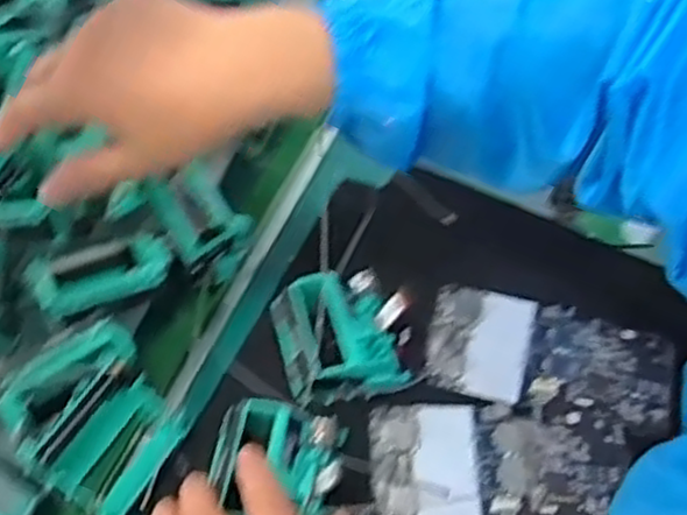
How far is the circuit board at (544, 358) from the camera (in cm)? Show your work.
Opposite edges: (428, 335), (675, 382)
Actual size: about 14.0 cm
Size in pixels = sqrt((675 - 428)^2 + (382 - 335)^2) = 251 px
Focal length: about 840 px
Depth = focal length * actual size / size in pixels = 840 * 14.0 / 251 = 46.9 cm
